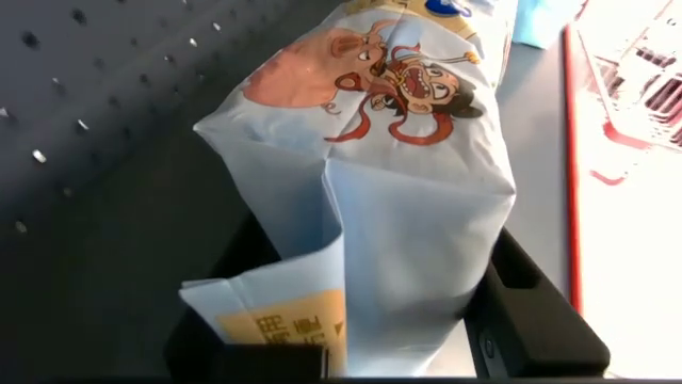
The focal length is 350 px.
Query: camera-to-spot at (106, 43) minus camera-to-spot at (541, 331), in cm?
Result: Approximately 12.4 centimeters.
Query: Find the distance between the spot at (552, 166) and the camera. Measure in cm.
Result: 27.3 centimeters from the camera.
Query: distance from camera to the spot at (172, 238), in cm?
Result: It's about 20.3 centimeters away.
Query: Tell me the distance from the viewpoint to the spot at (548, 20). Measure in cm.
Result: The camera is 37.6 centimeters from the spot at (548, 20).
Query: Roughly how far is the spot at (163, 283) from the spot at (548, 20) in the actual scene, in cm?
Result: Somewhere around 44.7 centimeters.
Query: Work out how far the spot at (132, 332) is from the camera's viewpoint. Measure in cm.
Result: The spot at (132, 332) sits about 17.3 centimeters away.
Query: please estimate depth for the spot at (163, 283)
Measure in cm.
Result: Approximately 18.9 centimeters.
Query: Estimate the real-world distance between the spot at (132, 332) and the spot at (106, 43). Measure in cm.
Result: roughly 15.7 centimeters
